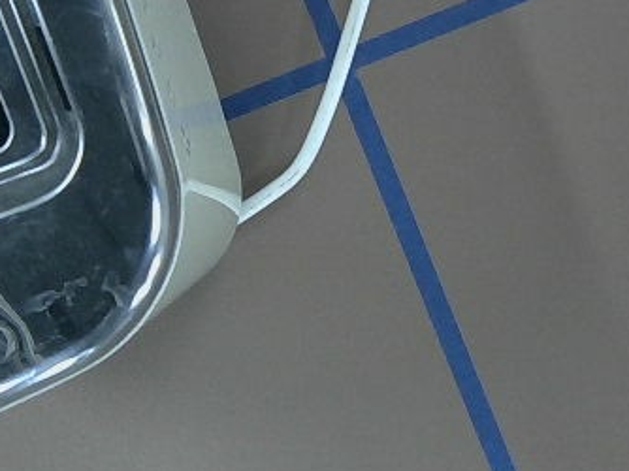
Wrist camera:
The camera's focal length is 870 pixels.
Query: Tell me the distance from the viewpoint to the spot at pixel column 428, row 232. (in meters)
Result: 0.382 meters.
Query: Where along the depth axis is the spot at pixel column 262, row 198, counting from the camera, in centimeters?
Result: 37.7 centimeters.
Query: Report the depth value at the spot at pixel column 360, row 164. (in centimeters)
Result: 38.0 centimeters.
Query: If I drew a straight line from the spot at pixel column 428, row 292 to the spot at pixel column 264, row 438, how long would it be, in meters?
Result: 0.096 meters.
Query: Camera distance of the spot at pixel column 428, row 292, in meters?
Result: 0.384 meters.
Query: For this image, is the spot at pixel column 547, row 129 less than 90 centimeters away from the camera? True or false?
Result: True.
